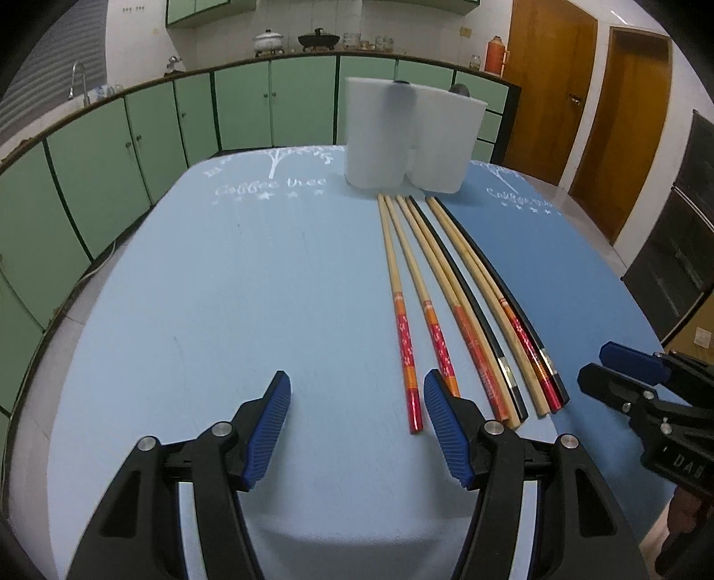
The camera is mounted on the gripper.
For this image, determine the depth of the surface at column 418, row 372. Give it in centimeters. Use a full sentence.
Seen from the camera, the surface at column 418, row 372 lies at a depth of 14 cm.
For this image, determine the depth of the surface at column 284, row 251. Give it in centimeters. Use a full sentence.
Seen from the camera, the surface at column 284, row 251 lies at a depth of 20 cm.
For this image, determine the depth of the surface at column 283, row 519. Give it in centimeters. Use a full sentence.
Seen from the camera, the surface at column 283, row 519 lies at a depth of 9 cm.
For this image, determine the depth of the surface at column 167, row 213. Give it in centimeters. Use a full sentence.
Seen from the camera, the surface at column 167, row 213 lies at a depth of 24 cm.
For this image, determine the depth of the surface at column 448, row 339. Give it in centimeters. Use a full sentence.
Seen from the camera, the surface at column 448, row 339 lies at a depth of 16 cm.
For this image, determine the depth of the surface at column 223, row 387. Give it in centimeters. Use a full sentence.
Seen from the camera, the surface at column 223, row 387 lies at a depth of 13 cm.
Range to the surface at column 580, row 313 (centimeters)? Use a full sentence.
The camera depth at the surface at column 580, row 313 is 18 cm.
